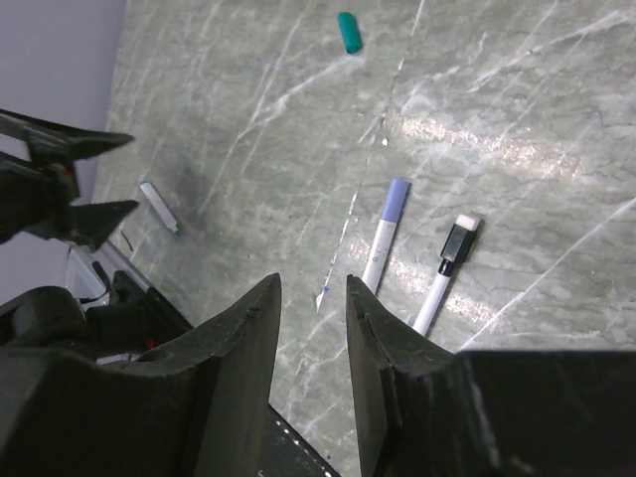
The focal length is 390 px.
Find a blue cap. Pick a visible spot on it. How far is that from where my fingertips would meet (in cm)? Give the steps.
Where the fingertips would meet: at (311, 285), depth: about 14.9 cm
Blue cap: at (398, 189), depth: about 27.1 cm
Forward = object depth - fingertip depth = 27.1 - 14.9 = 12.2 cm
Right of the fingertips: about 5.6 cm
Down from the fingertips: about -5.1 cm
Distance = sqrt(forward^2 + right^2 + down^2) = sqrt(12.2^2 + 5.6^2 + (-5.1)^2) = 14.4 cm
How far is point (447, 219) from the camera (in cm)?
25.7
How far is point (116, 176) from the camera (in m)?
0.579
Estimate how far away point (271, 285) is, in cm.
13.6
